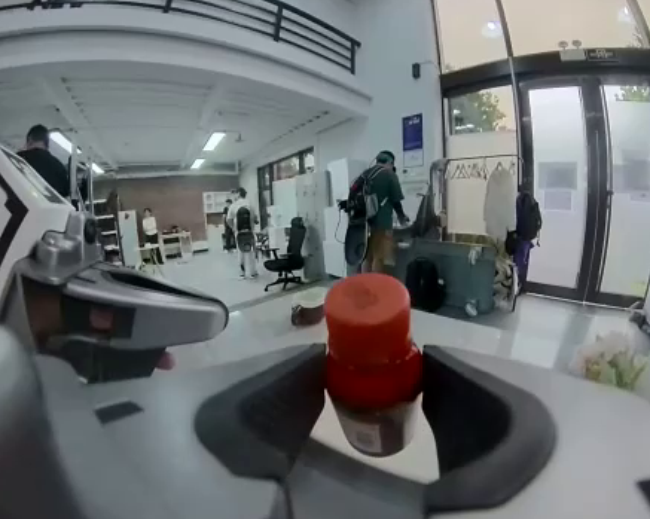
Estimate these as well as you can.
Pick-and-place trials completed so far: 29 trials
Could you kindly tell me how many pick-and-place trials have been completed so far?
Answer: 29 trials
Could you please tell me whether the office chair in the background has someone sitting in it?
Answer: No, the office chair is empty.
What's the distance to the bottle at (372, 362) from the camera position? Tell me briefly.
Answer: Approximately 0.07 meters.
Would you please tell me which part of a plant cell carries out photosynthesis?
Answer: The chloroplast
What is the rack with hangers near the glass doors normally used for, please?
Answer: Hanging up clothes
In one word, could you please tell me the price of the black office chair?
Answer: Unknown
Along the optical axis, what's the offset from the point at (488, 143) to the point at (327, 186)? Tell me briefly.
Answer: It's 1.29 meters deeper.
